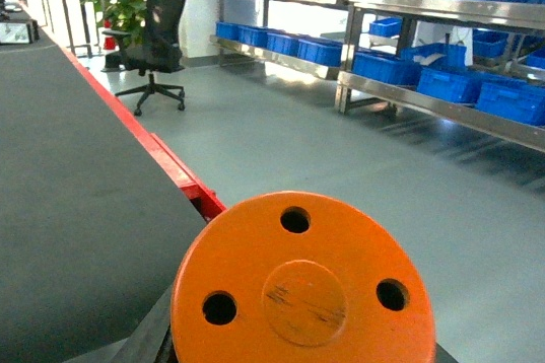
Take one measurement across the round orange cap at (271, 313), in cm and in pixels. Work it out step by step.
Actual size ≈ 4.4 cm
Edges: (172, 313), (431, 313)
Size in pixels = 431 - 172 = 259 px
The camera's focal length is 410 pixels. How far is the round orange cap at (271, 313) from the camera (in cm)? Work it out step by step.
Depth = focal length · actual size / size in pixels = 410 · 4.4 / 259 = 7.0 cm
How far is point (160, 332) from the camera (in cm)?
7.1
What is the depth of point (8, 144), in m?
0.729
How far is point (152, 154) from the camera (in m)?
0.699
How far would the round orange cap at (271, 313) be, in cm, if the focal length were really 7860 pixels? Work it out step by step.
Depth = focal length · actual size / size in pixels = 7860 · 4.4 / 259 = 133.5 cm
